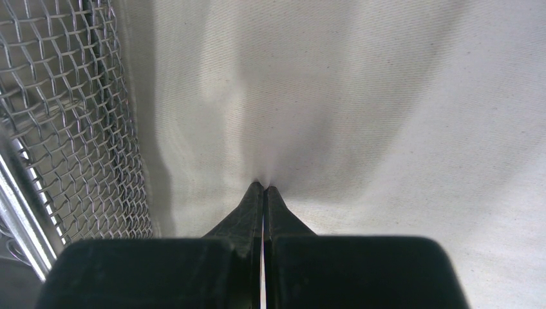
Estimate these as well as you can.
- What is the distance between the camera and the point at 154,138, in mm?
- 137 mm.
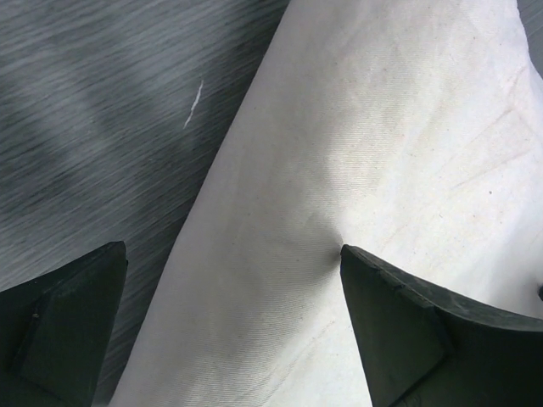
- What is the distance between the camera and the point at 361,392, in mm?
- 207 mm.
